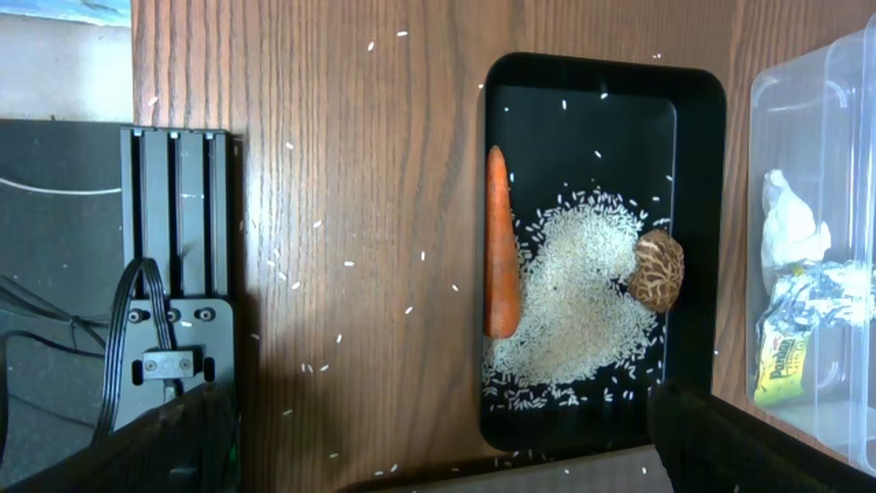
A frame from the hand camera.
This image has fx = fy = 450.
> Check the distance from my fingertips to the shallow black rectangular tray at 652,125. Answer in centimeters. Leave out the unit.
33.2
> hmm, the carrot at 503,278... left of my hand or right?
right
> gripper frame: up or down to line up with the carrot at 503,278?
down
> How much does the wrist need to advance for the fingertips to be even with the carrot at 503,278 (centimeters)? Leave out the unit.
19.8
